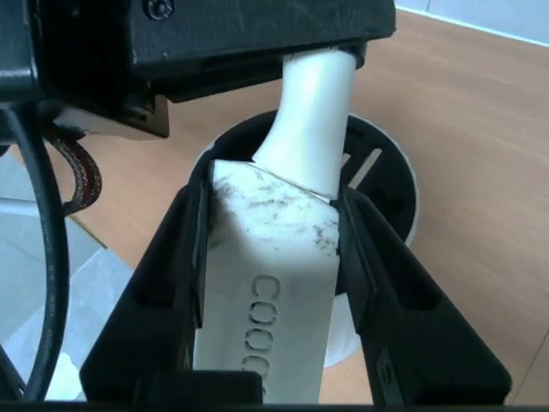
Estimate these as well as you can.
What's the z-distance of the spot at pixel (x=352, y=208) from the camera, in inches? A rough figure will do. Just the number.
4

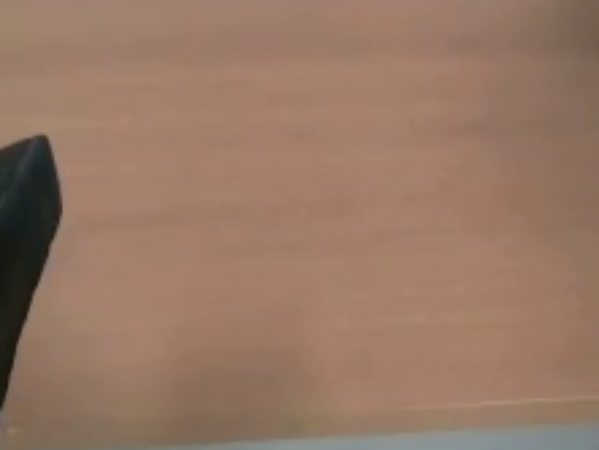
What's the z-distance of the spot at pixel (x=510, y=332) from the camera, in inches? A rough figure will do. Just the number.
14

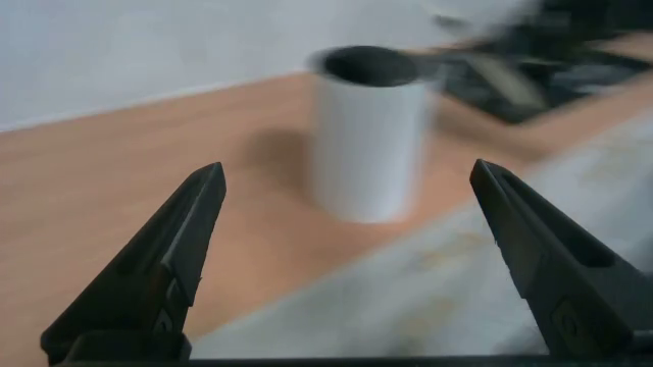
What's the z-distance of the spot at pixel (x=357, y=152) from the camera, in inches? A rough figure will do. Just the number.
15

